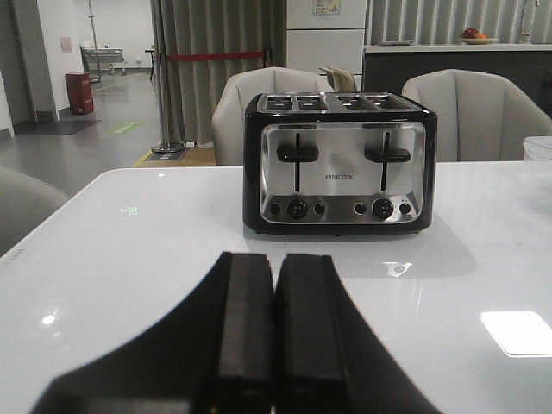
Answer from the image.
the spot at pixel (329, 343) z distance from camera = 7.9 centimeters
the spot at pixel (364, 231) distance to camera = 58.1 centimeters
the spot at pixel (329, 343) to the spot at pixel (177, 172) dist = 84.9 centimeters
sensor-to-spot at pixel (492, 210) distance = 68.4 centimeters
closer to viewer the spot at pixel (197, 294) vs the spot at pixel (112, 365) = the spot at pixel (112, 365)
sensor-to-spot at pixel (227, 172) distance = 89.3 centimeters
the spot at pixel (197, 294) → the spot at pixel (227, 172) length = 80.7 centimeters
